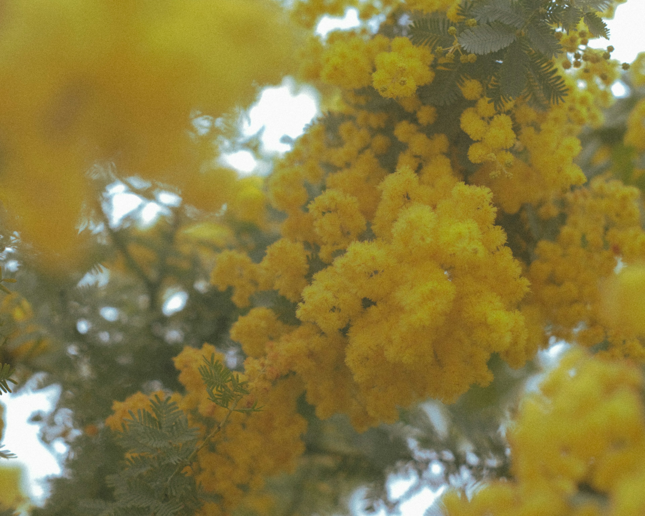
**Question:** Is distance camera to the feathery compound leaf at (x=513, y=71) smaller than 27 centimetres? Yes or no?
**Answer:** No.

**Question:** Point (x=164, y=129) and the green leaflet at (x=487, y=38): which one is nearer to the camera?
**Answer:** The green leaflet at (x=487, y=38).

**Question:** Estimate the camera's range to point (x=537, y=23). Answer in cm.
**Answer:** About 33.7 centimetres.

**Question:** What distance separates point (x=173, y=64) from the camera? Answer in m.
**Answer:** About 0.351 metres.

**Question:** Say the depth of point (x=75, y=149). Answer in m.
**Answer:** About 0.367 metres.

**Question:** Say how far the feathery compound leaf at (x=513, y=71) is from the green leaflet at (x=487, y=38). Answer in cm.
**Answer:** About 2.0 centimetres.

